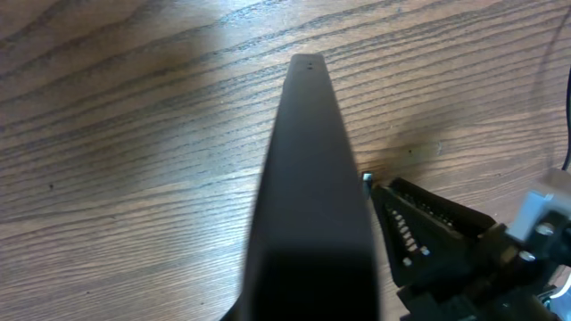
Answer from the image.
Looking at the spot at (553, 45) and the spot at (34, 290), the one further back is the spot at (553, 45).
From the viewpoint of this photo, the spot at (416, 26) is 20.3 centimetres away.
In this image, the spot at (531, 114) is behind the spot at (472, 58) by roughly 5.8 centimetres.
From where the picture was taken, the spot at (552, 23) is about 24.0 centimetres away.
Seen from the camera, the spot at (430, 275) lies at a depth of 19.8 centimetres.
